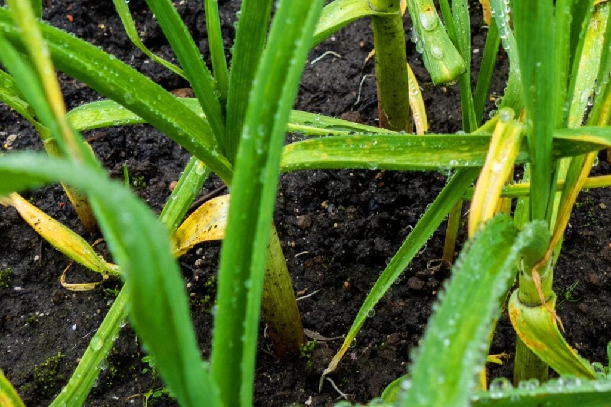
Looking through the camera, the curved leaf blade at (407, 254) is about 17in away.
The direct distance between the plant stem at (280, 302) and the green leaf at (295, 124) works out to 4in.
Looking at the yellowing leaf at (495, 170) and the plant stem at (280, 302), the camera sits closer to the yellowing leaf.
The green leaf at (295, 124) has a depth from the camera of 19in.
